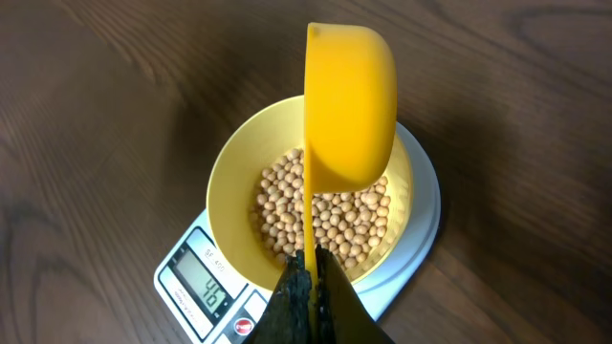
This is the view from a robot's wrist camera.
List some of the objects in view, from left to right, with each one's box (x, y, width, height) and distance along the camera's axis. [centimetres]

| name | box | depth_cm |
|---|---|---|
| digital kitchen scale | [154, 123, 287, 221] | 23.3 |
| yellow bowl | [207, 96, 206, 194] | 21.1 |

